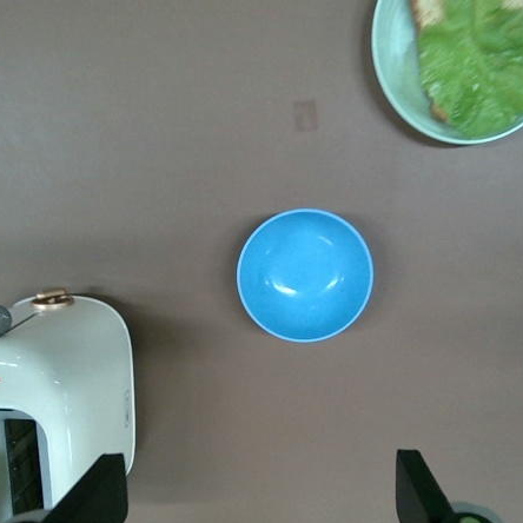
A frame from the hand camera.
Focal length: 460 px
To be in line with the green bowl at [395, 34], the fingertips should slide 11.1cm to the right.
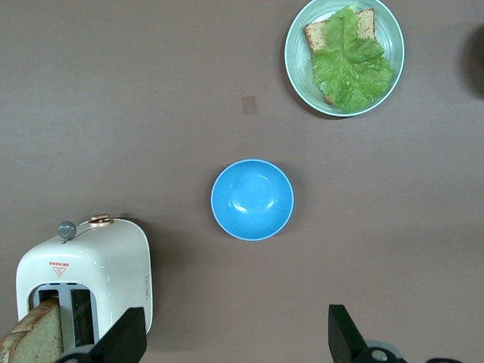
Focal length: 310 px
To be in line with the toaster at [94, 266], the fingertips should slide 20.7cm to the left.
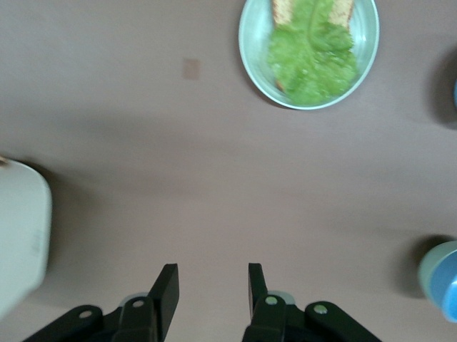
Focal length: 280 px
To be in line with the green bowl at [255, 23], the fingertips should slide 4.6cm to the right.
